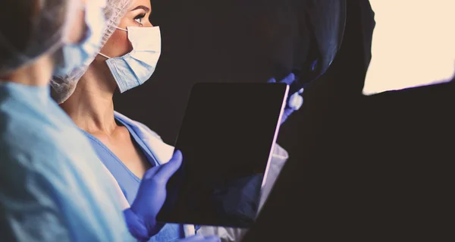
Q: Width of the tablet computer greater than 0.27 feet?
A: yes
Q: What's the z-distance of the tablet computer from the camera, in feet? Round it. Leave out the unit.
A: 4
